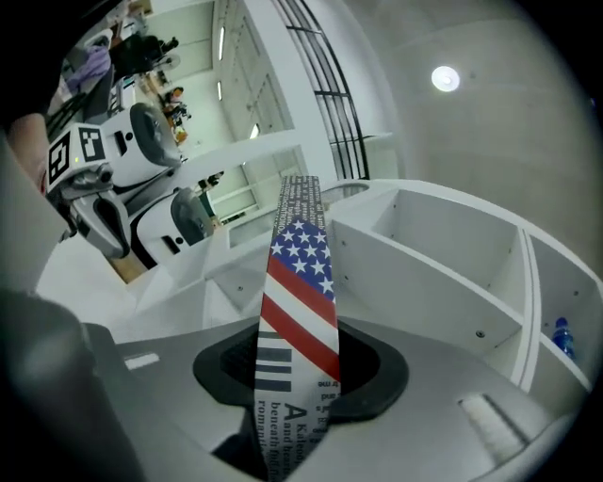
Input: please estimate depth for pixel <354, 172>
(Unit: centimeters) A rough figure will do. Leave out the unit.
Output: 251
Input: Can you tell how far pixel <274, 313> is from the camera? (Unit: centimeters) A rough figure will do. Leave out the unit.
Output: 8
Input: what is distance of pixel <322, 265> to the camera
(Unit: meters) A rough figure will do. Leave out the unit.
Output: 0.10
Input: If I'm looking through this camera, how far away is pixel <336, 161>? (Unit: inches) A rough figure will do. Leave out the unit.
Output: 91
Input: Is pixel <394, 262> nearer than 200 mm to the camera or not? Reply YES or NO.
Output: NO.
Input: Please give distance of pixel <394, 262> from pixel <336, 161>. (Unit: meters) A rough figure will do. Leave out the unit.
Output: 2.61
